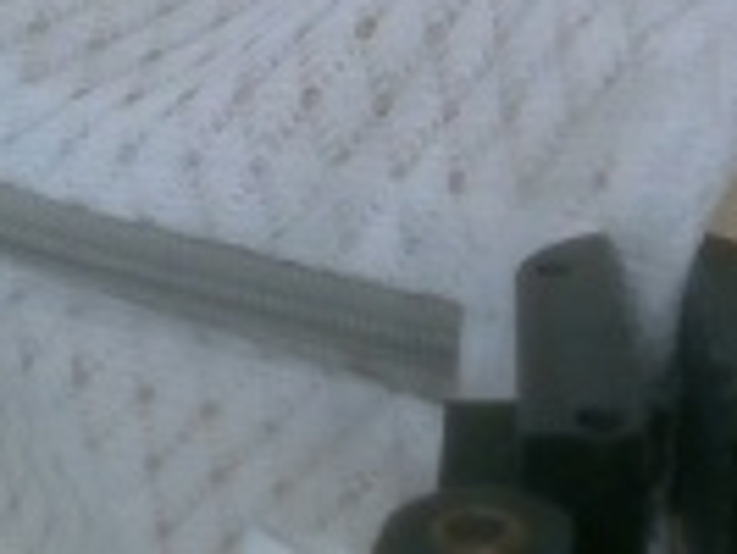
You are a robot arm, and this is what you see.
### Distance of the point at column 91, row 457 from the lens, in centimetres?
I'd estimate 16.8 centimetres.

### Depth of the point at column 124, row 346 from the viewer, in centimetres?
About 15.7 centimetres.

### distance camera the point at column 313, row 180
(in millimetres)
The camera is 139 millimetres from the point at column 313, row 180.

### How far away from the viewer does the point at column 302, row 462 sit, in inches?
Roughly 6.1 inches from the viewpoint.

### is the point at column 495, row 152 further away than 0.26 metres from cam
nope

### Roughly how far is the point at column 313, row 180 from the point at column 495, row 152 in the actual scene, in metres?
0.021 metres

